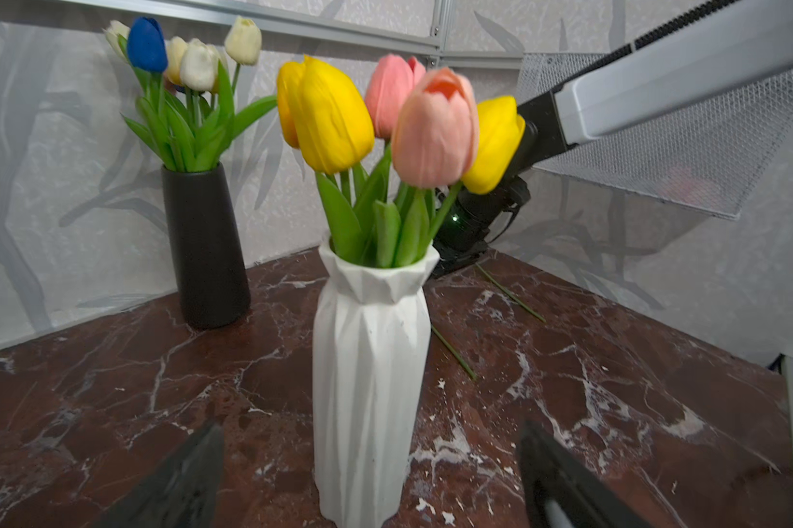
Would a 4 cm advance of the TCP along its approach vector fall short of the white vase at column 372, row 326?
Yes.
How far ahead of the fingertips is the black vase at column 211, row 277, measured along the gripper's pointing direction, in centimetres?
Still 32.2 cm.
how far forward along the gripper's axis is the green stem at column 443, row 340 relative to the finger tips
(in centimetres)
The green stem at column 443, row 340 is 31.6 cm ahead.
What's the lateral misalignment of the flower at column 433, row 145 relative to the jaws, in centimetres?
2.6 cm right to line up with the flower at column 433, row 145.
Tell me the sideways distance I'd have to cover to line up with the white vase at column 372, row 326. (in centimetres)
Should be 0.4 cm right.
In gripper-forward terms, how far away is the flower at column 433, row 145 from the tips, in centimetres?
I'd say 6.6 cm.
